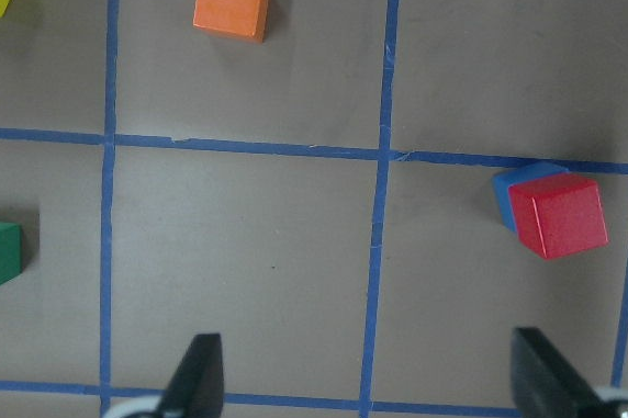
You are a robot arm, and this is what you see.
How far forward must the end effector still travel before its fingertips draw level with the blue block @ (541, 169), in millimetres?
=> Estimated 275 mm.
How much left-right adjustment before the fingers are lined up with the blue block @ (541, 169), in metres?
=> Should be 0.169 m right.
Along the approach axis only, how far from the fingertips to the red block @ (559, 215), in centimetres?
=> 20.8 cm from the fingertips.
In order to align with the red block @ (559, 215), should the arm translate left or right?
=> Looks like right.
